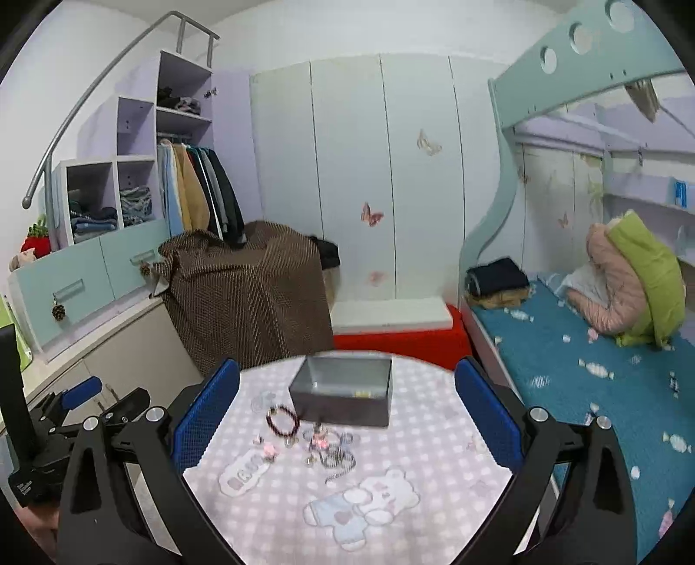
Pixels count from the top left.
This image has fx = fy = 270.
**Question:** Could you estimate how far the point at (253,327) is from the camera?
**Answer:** around 0.81 metres

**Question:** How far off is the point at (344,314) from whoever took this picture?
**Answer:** around 1.43 metres

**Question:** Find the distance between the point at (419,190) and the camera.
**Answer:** around 1.33 metres

